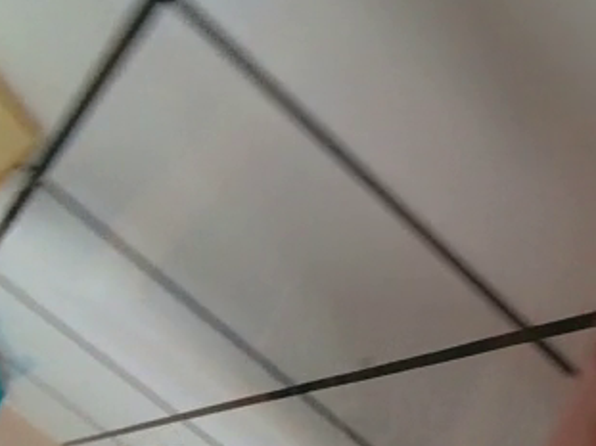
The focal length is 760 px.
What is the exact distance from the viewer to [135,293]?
0.246 meters

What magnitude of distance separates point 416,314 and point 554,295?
3.7 centimetres

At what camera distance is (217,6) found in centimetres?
13.2

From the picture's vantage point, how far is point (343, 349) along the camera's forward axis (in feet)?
0.666

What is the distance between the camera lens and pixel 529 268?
141mm

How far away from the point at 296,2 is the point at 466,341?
87 millimetres

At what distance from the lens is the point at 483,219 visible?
0.449ft

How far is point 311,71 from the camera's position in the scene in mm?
132

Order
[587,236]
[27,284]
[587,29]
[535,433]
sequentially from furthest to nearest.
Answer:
[27,284]
[535,433]
[587,236]
[587,29]

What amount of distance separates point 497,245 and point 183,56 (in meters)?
0.070

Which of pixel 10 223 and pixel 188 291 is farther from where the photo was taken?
pixel 10 223

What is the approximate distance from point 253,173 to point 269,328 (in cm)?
6.5

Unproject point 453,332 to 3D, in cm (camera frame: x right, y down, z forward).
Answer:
(3.5, 2.5, 17.0)

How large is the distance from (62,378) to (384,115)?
0.279 metres

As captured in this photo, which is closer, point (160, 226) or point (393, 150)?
point (393, 150)

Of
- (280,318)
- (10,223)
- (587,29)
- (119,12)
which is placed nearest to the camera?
(587,29)

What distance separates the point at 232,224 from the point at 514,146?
3.23 inches

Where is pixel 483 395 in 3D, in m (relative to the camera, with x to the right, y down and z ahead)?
(0.046, 0.042, 0.183)

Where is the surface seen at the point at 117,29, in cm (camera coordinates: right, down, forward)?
(-3.5, -3.8, 15.1)

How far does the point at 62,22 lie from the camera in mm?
158

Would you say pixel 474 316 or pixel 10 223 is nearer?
pixel 474 316

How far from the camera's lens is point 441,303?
16.4cm

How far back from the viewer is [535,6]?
0.100 metres
